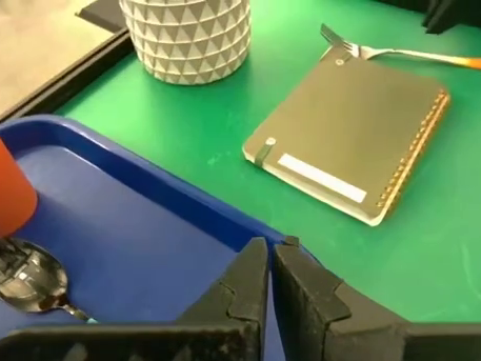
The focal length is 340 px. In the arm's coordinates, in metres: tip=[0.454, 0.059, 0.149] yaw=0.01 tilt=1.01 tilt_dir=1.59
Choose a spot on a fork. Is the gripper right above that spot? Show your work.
Fork: at (403, 53)
Going straight down, the gripper lands at: (255, 352)
Offset right in the picture ~ 0.166 m
Offset up in the picture ~ 0.291 m
Picture right, in the arm's axes = (cos(yaw), sin(yaw)) = (cos(0.01), sin(0.01)) = (1.000, 0.010)
Picture up, in the arm's axes = (-sin(yaw), cos(yaw)) = (-0.010, 1.000)
Move = offset right * picture right + offset up * picture up = 0.166 * (1.000, 0.010) + 0.291 * (-0.010, 1.000) = (0.163, 0.293) m
Target = tip + move = (0.454, 0.059) + (0.163, 0.293) = (0.617, 0.352) m
Distance to move = sqrt(0.163**2 + 0.293**2) = 0.335 m
Lined up (within 0.02 m)? 0.335 >= 0.02, so no
